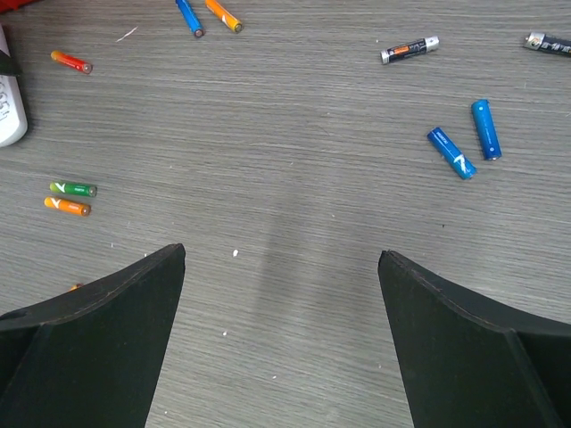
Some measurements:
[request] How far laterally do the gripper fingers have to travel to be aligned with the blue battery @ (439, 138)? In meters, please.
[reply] right by 0.110
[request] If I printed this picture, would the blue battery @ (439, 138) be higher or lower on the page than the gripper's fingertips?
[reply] higher
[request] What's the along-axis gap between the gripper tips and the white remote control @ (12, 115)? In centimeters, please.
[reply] 19.1
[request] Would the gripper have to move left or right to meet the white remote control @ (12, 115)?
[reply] left
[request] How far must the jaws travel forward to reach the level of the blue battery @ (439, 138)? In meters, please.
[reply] 0.117
